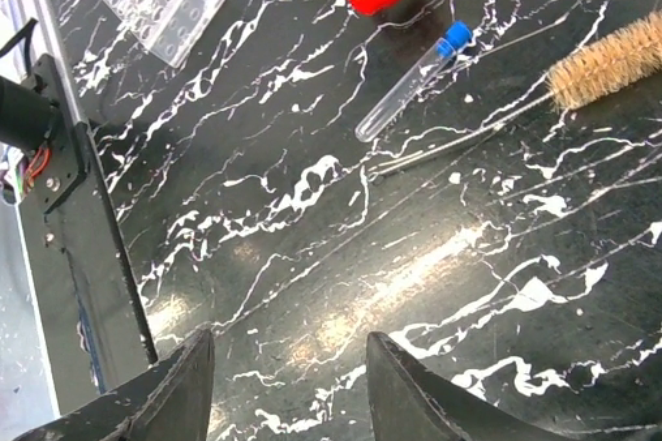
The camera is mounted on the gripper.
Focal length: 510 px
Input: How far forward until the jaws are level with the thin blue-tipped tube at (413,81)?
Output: 21.7 cm
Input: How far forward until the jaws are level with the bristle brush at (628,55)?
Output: 15.0 cm
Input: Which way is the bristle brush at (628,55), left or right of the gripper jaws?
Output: right
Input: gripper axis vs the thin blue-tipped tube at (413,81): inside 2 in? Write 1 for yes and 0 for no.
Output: 0
